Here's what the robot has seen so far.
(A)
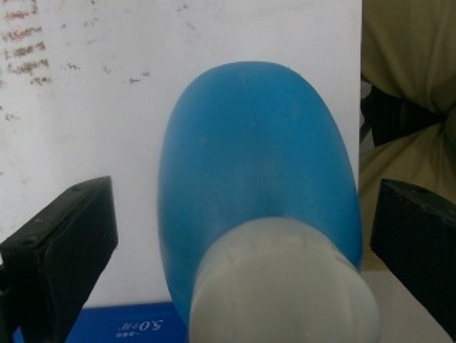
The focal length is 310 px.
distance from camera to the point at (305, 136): 7.2 cm.
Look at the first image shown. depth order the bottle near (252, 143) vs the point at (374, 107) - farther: The point at (374, 107).
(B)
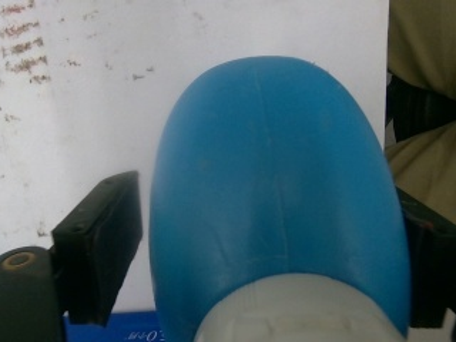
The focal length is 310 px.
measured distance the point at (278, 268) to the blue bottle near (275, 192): 1.7 cm.
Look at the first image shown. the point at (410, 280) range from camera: 8.4 cm.
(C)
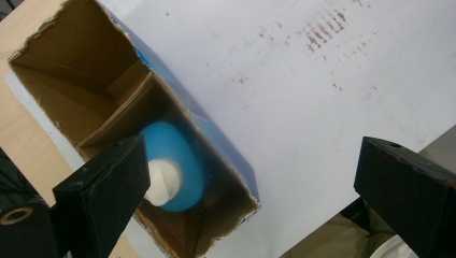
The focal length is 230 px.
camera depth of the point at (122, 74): 36.1 cm.
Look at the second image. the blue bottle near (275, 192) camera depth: 7.1 cm.
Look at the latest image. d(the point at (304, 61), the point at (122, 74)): 28.3 cm.
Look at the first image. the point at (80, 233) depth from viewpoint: 7.5 cm.
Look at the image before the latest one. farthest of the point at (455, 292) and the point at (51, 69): The point at (51, 69).
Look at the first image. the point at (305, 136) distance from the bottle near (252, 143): 1.3 cm.
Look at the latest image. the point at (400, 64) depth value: 36.9 cm.
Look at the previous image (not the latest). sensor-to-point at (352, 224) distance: 7.0 cm.
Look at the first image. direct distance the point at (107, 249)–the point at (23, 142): 18.5 cm.
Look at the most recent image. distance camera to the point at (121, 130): 25.8 cm.
